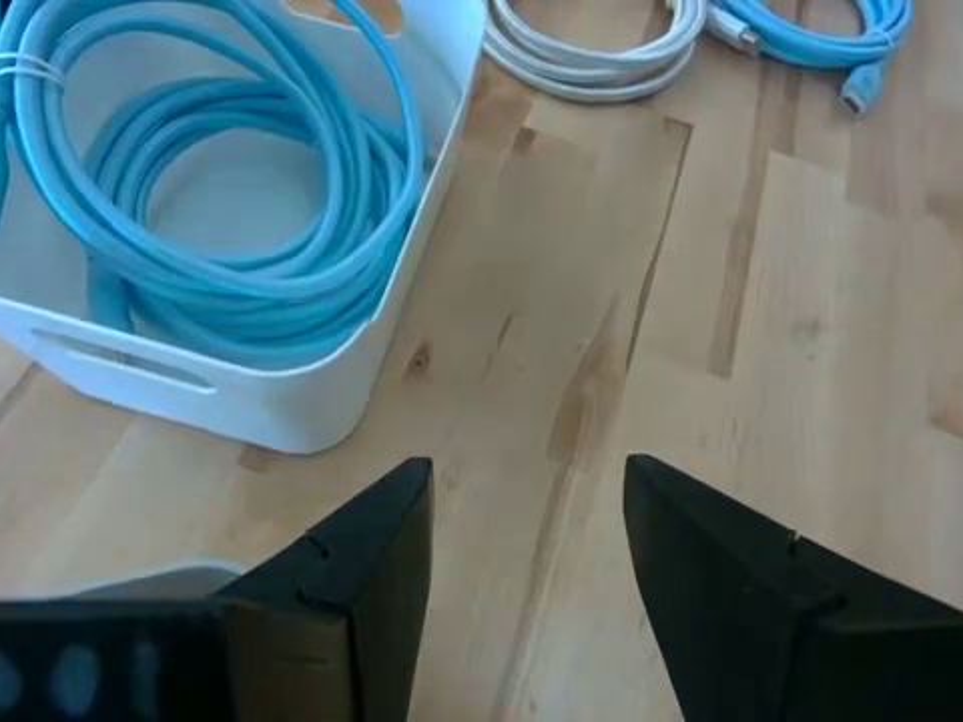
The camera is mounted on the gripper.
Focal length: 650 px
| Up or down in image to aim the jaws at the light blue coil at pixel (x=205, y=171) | up |
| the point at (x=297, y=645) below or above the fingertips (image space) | below |
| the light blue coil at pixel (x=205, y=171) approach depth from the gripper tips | 21.9 centimetres |
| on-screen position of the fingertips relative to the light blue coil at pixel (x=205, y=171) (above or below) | below |
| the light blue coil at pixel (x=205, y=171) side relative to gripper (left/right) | left |
